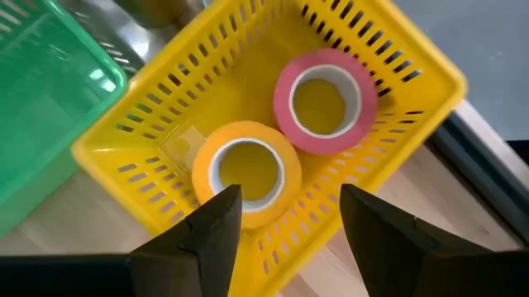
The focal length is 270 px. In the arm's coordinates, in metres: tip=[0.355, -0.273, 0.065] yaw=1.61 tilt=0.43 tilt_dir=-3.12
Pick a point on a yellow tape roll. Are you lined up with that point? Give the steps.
Yellow tape roll: at (246, 172)
Where the gripper would land: (289, 188)
Gap right in the picture ≈ -0.026 m
Gap up in the picture ≈ 0.009 m
Picture right, in the arm's axes = (cos(yaw), sin(yaw)) = (cos(1.61), sin(1.61)) = (-0.039, 0.999)
Picture up, in the arm's axes = (-sin(yaw), cos(yaw)) = (-0.999, -0.039)
Move = gap right × picture right + gap up × picture up = -0.026 × (-0.039, 0.999) + 0.009 × (-0.999, -0.039) = (-0.008, -0.026) m
Target = tip + move = (0.355, -0.273) + (-0.008, -0.026) = (0.347, -0.299) m
Length of the move = √((-0.008)² + (-0.026)²) = 0.027 m
Lined up (within 0.02 m)? 0.027 ≥ 0.02, so no
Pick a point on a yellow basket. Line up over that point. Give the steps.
Yellow basket: at (149, 124)
Where the gripper would land: (289, 188)
Gap right in the picture ≈ -0.078 m
Gap up in the picture ≈ 0.036 m
Picture right, in the arm's axes = (cos(yaw), sin(yaw)) = (cos(1.61), sin(1.61)) = (-0.039, 0.999)
Picture up, in the arm's axes = (-sin(yaw), cos(yaw)) = (-0.999, -0.039)
Move = gap right × picture right + gap up × picture up = -0.078 × (-0.039, 0.999) + 0.036 × (-0.999, -0.039) = (-0.033, -0.079) m
Target = tip + move = (0.355, -0.273) + (-0.033, -0.079) = (0.322, -0.352) m
Length of the move = √((-0.033)² + (-0.079)²) = 0.086 m
Lined up to begin with (within 0.02 m)? 0.086 ≥ 0.02, so no
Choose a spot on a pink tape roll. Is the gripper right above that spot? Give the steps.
Pink tape roll: at (325, 98)
Where the gripper would land: (289, 188)
Gap right in the picture ≈ 0.025 m
Gap up in the picture ≈ 0.057 m
Picture right, in the arm's axes = (cos(yaw), sin(yaw)) = (cos(1.61), sin(1.61)) = (-0.039, 0.999)
Picture up, in the arm's axes = (-sin(yaw), cos(yaw)) = (-0.999, -0.039)
Move = gap right × picture right + gap up × picture up = 0.025 × (-0.039, 0.999) + 0.057 × (-0.999, -0.039) = (-0.058, 0.023) m
Target = tip + move = (0.355, -0.273) + (-0.058, 0.023) = (0.297, -0.250) m
Length of the move = √((-0.058)² + 0.023²) = 0.062 m
Lined up (within 0.02 m)? 0.062 ≥ 0.02, so no
